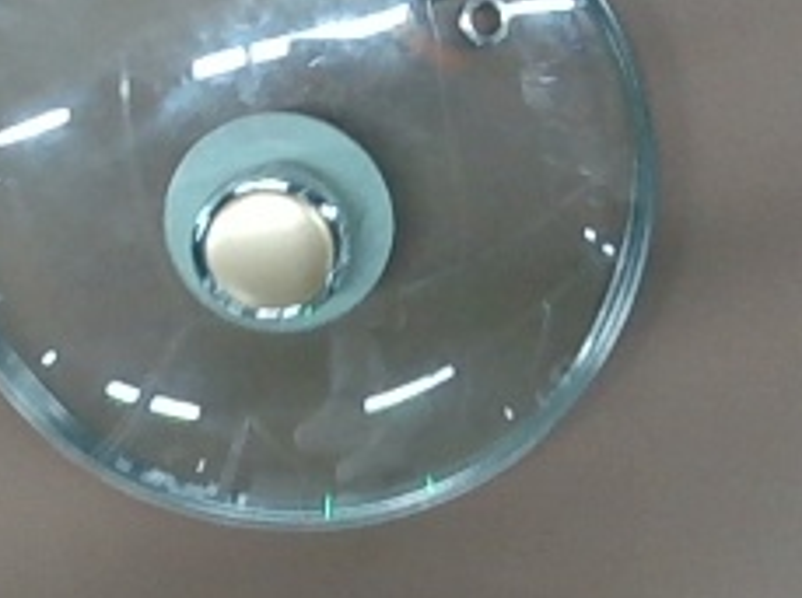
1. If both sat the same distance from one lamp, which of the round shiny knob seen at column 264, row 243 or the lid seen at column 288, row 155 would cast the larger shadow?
The lid.
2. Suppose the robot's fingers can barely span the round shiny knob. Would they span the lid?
No.
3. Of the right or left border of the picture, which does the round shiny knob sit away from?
Right.
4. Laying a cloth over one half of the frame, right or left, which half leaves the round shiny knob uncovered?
Right.
